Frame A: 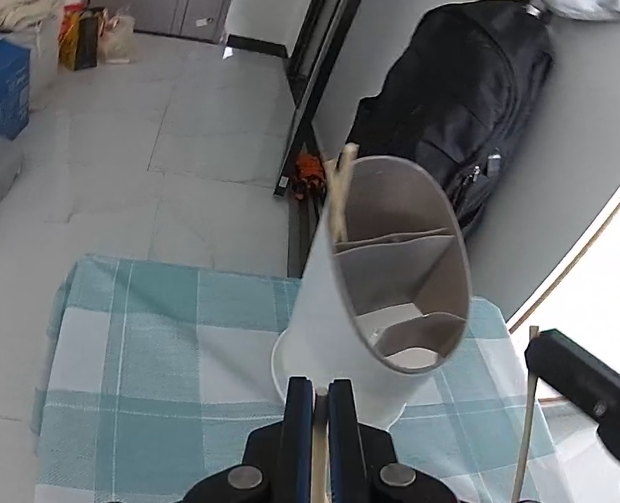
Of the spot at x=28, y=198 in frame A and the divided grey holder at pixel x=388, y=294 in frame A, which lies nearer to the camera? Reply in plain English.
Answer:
In the comparison between the spot at x=28, y=198 in frame A and the divided grey holder at pixel x=388, y=294 in frame A, the closer to the camera is the divided grey holder at pixel x=388, y=294 in frame A.
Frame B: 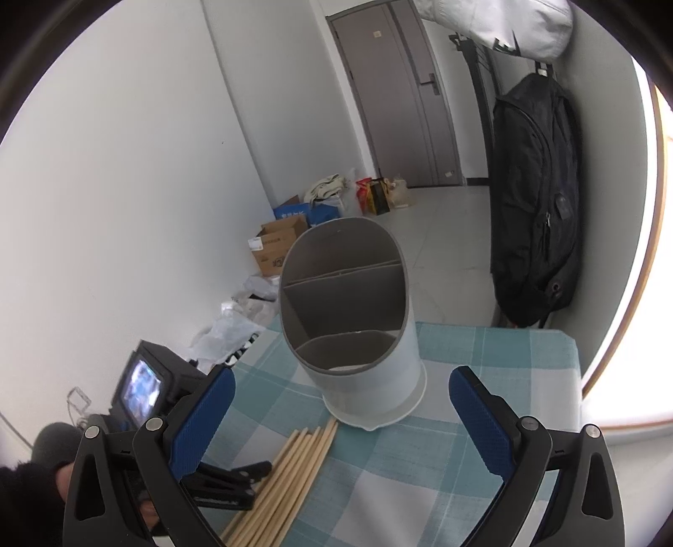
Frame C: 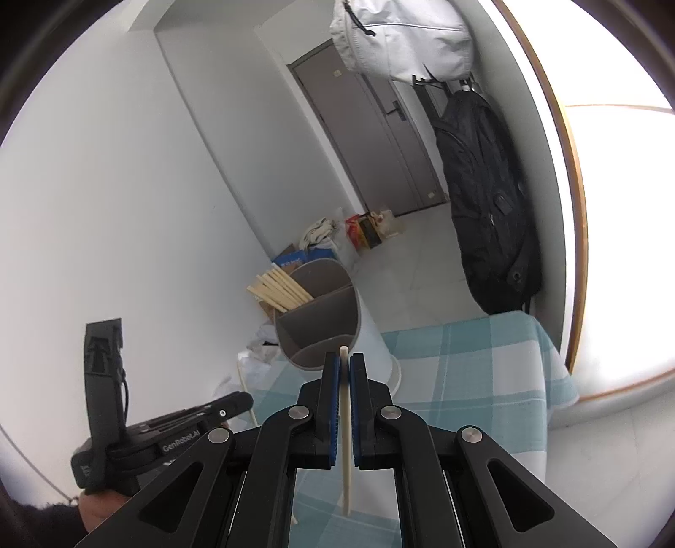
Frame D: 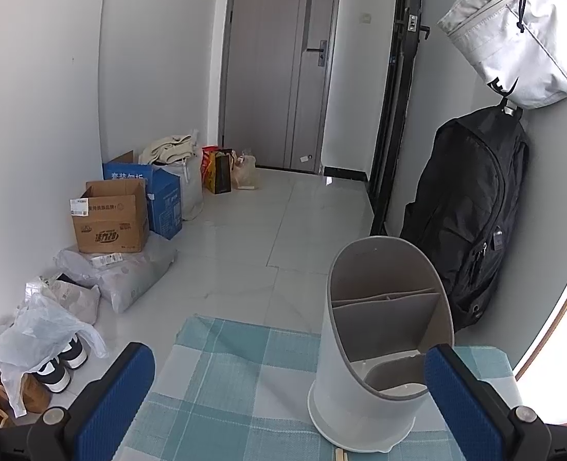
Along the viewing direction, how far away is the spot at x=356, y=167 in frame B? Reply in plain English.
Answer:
The spot at x=356, y=167 in frame B appears at a camera distance of 230.7 cm.
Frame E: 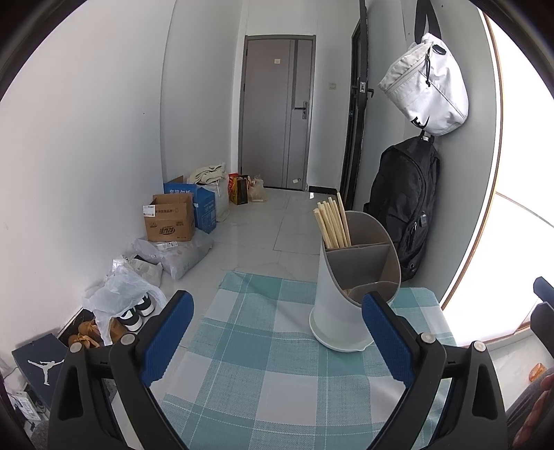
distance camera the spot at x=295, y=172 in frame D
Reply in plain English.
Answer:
The spot at x=295, y=172 in frame D lies at roughly 255.1 cm from the camera.
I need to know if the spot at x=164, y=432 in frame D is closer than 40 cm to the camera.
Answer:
yes
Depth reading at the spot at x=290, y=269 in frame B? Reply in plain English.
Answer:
The spot at x=290, y=269 in frame B appears at a camera distance of 23.6 cm.
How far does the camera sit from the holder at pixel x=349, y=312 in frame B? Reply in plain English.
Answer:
Seen from the camera, the holder at pixel x=349, y=312 in frame B lies at a depth of 23.0 cm.
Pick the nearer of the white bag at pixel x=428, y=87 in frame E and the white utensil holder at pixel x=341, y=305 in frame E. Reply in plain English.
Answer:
When the white bag at pixel x=428, y=87 in frame E and the white utensil holder at pixel x=341, y=305 in frame E are compared by distance to the camera, the closer is the white utensil holder.
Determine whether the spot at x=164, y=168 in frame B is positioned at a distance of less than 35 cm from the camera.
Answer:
no
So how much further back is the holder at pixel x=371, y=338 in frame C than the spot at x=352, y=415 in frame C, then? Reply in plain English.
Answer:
Subtracting the depth of the spot at x=352, y=415 in frame C from that of the holder at pixel x=371, y=338 in frame C gives 19.8 cm.
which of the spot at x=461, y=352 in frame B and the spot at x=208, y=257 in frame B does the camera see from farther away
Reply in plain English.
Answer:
Comparing the spot at x=461, y=352 in frame B with the spot at x=208, y=257 in frame B, the object at greater depth is the spot at x=208, y=257 in frame B.
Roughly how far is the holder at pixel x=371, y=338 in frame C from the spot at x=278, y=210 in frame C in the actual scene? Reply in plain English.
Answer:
As the crow flies, the holder at pixel x=371, y=338 in frame C to the spot at x=278, y=210 in frame C is 161.3 cm.
